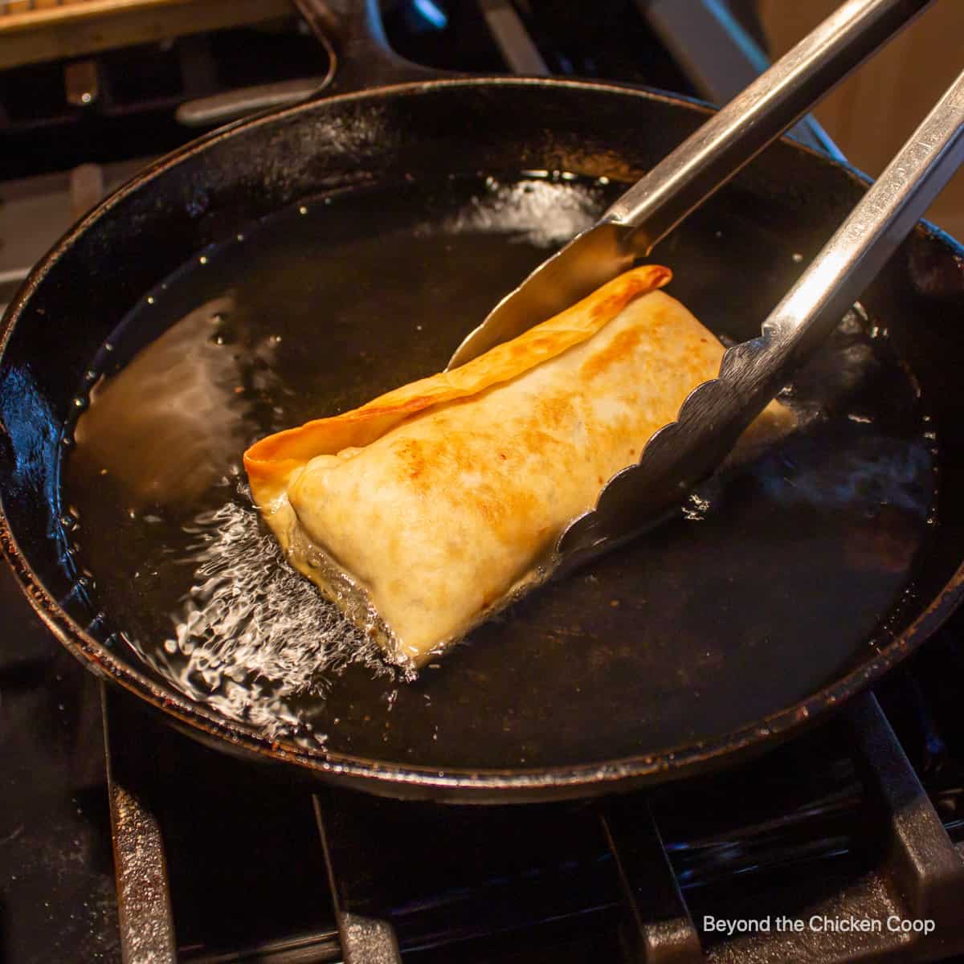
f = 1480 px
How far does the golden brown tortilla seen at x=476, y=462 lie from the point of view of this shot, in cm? 39.4
